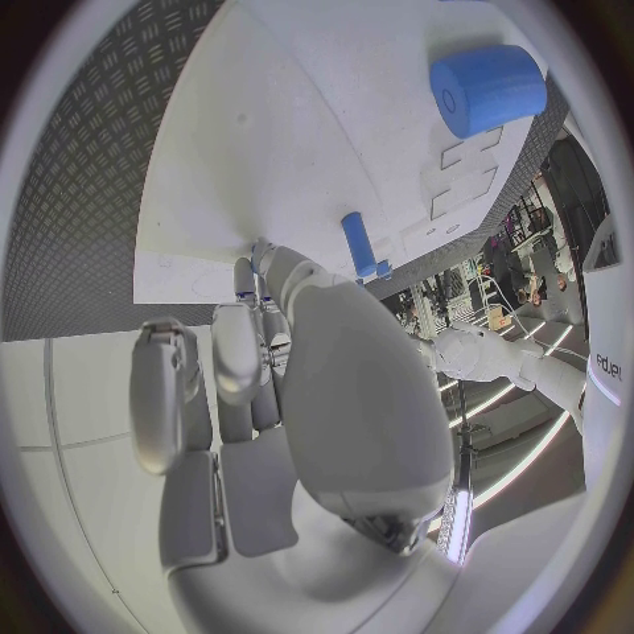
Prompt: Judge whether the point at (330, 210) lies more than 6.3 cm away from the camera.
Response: Yes.

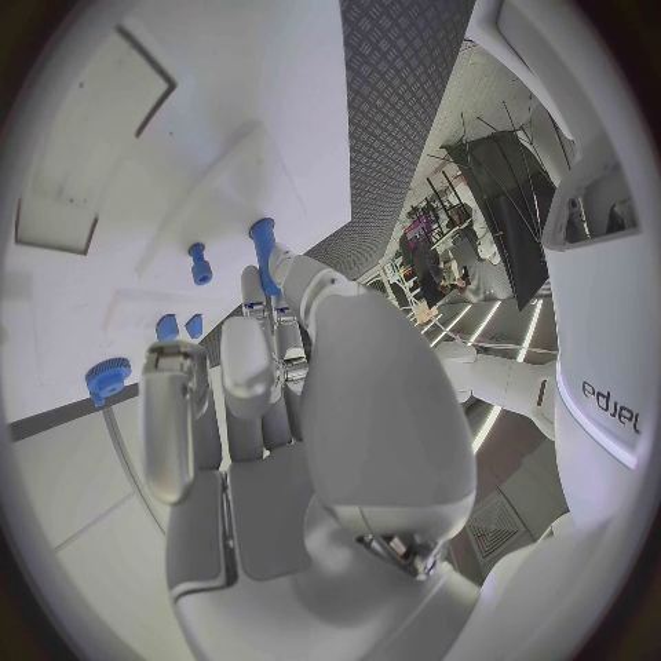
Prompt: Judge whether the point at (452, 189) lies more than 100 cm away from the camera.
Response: Yes.

